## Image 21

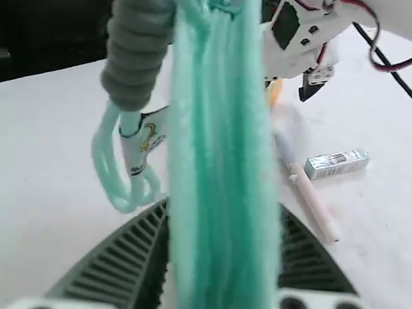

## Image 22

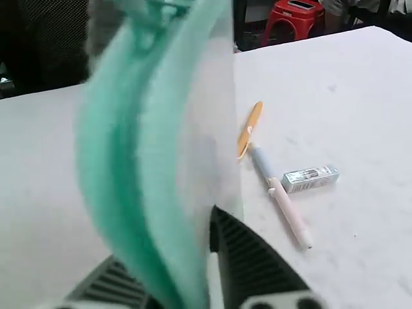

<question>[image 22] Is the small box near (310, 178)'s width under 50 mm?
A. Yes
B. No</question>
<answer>A</answer>
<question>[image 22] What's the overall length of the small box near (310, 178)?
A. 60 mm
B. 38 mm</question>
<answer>A</answer>
